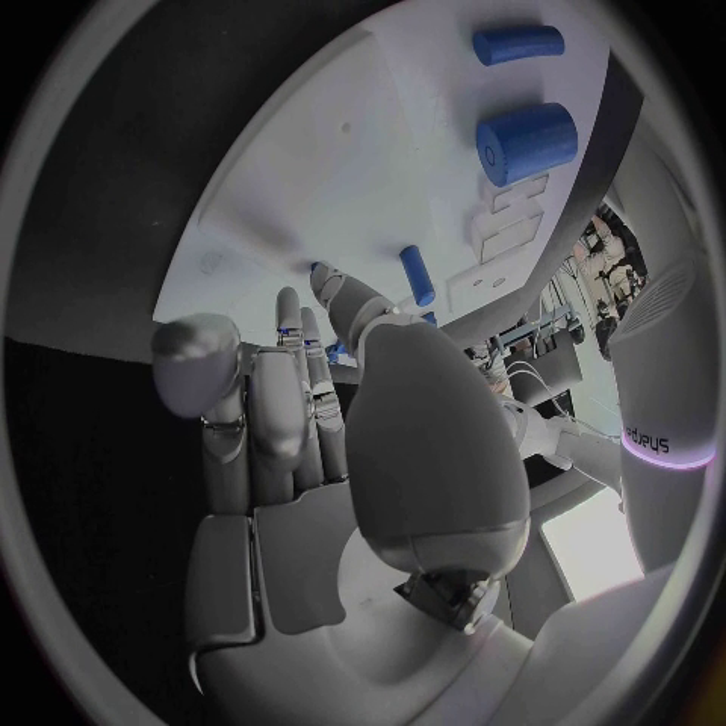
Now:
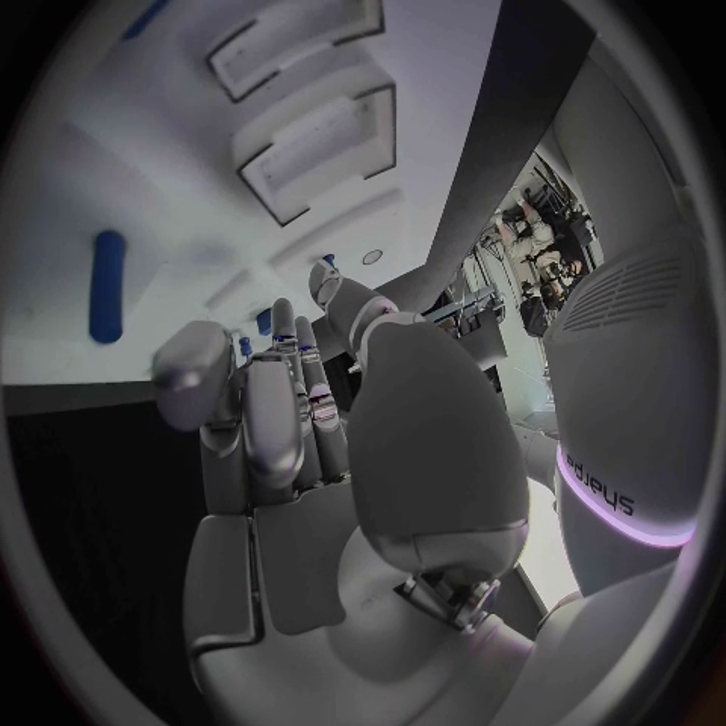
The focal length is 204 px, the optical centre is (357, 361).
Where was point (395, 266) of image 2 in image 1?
[504, 290]
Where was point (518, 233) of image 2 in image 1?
[590, 248]
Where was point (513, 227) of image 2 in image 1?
[585, 242]
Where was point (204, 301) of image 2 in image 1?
[402, 302]
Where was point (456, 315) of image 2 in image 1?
[531, 335]
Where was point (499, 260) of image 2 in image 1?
[573, 278]
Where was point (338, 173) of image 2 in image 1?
[509, 246]
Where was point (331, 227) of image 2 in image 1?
[487, 267]
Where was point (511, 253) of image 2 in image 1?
[585, 269]
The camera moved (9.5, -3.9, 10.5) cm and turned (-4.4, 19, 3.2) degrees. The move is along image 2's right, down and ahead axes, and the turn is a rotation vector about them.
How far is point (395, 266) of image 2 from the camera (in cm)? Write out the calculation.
Same point in image 1: (504, 290)
Lens distortion: too large to triangulate
Estimated depth ~ 24.9 cm
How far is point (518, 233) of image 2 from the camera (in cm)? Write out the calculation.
Same point in image 1: (590, 248)
Lens distortion: too large to triangulate
Estimated depth ~ 183.4 cm
